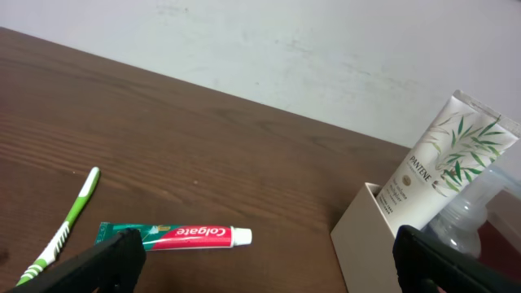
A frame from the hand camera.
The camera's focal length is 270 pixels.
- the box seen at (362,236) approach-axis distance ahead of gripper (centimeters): 13.4
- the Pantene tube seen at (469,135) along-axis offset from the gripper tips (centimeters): 12.0
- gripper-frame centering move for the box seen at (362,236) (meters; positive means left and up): (-0.104, -0.131)
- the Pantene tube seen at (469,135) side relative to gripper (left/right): right
